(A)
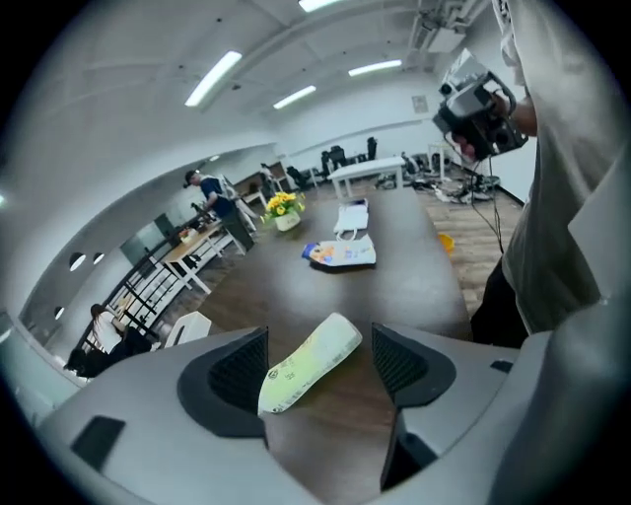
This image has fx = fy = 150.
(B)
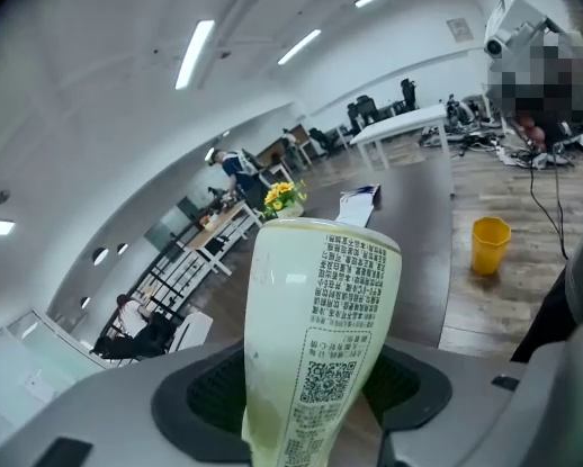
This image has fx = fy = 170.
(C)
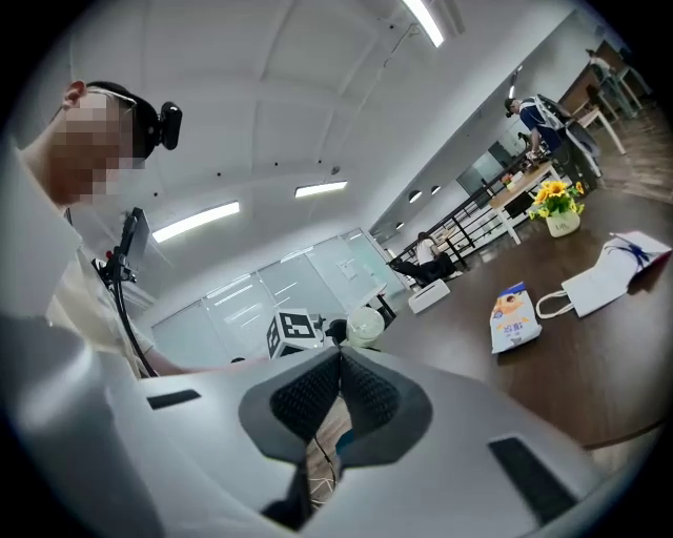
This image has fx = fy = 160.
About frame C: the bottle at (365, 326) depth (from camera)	26.1 cm
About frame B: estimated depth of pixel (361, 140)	155.6 cm
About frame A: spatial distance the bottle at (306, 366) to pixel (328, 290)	20.0 cm
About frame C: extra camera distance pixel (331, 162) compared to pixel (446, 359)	313.8 cm
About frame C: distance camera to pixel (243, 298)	262.3 cm
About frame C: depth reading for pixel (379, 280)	420.9 cm
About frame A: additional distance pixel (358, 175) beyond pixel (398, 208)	109.3 cm
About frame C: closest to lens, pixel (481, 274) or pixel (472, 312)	Pixel (472, 312)
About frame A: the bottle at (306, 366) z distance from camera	18.8 cm
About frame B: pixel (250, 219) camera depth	436.8 cm
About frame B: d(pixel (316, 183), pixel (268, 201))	334.9 cm
